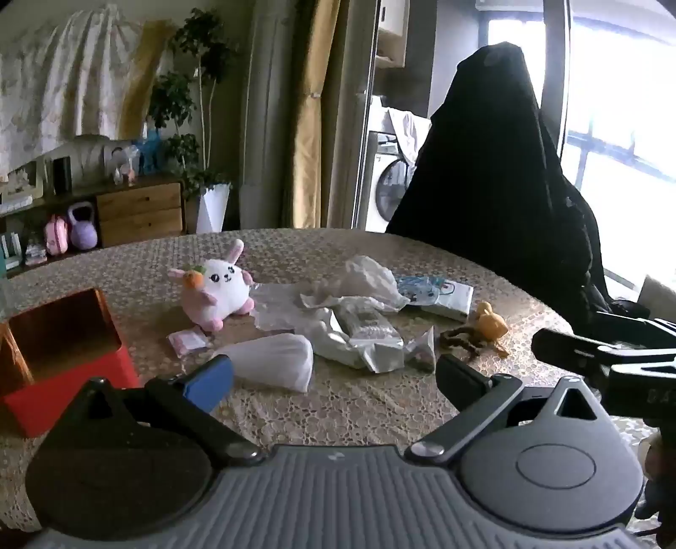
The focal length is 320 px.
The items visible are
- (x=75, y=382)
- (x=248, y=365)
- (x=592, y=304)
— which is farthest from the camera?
(x=592, y=304)

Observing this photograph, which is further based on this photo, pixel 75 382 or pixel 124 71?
pixel 124 71

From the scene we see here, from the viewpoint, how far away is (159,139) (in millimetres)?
1577

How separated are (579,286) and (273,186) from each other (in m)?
1.647

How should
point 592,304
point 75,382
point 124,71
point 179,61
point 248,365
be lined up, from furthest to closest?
point 179,61 > point 124,71 > point 592,304 > point 248,365 > point 75,382

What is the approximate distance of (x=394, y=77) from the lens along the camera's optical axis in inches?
85.35

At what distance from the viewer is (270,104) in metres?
1.577

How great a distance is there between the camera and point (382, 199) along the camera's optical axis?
2063 mm

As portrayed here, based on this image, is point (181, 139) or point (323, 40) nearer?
point (323, 40)

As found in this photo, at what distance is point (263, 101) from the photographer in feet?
5.116

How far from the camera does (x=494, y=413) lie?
0.070m

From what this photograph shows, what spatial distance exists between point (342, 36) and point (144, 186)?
1373mm

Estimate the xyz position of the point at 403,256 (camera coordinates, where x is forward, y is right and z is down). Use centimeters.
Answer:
(74.8, 16.5, -5.8)

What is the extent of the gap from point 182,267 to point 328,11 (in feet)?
5.383

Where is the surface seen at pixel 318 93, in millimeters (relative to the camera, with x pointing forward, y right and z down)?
(1550, -93, -1050)

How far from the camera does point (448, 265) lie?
724 mm

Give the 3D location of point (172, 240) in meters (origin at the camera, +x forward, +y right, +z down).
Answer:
(0.712, -0.406, -0.101)

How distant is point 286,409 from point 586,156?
2719 mm

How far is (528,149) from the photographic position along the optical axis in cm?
74.4

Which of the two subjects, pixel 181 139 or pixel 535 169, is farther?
pixel 181 139

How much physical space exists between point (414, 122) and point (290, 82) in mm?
912

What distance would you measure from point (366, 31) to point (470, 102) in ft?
3.363

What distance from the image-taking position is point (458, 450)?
0.056m
